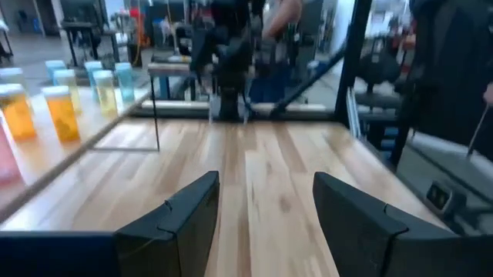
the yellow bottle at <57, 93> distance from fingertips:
28.2 cm.
